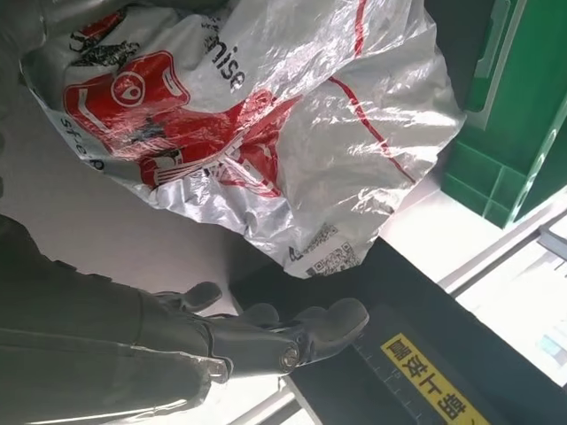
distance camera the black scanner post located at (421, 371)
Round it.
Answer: 11 in
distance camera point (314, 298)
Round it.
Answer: 13 in
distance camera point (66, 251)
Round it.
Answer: 9 in
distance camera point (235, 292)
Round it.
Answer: 14 in
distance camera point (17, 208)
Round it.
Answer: 8 in
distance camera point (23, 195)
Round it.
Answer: 8 in
